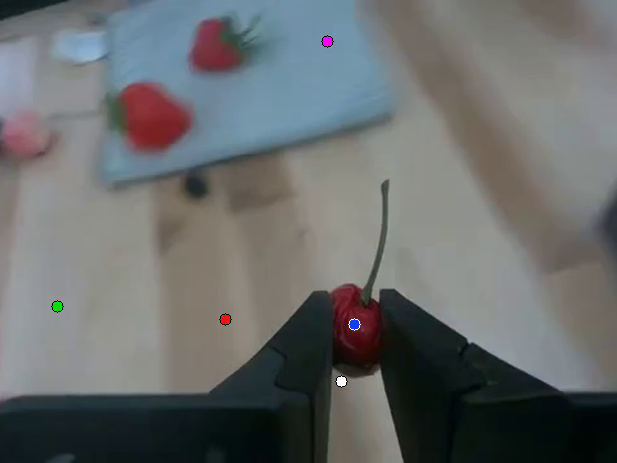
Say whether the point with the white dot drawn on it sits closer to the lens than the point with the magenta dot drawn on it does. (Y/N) Y
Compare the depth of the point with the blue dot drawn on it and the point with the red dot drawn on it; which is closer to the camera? point with the blue dot drawn on it
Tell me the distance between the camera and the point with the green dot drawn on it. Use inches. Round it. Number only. 9
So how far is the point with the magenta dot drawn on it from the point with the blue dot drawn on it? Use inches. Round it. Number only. 9
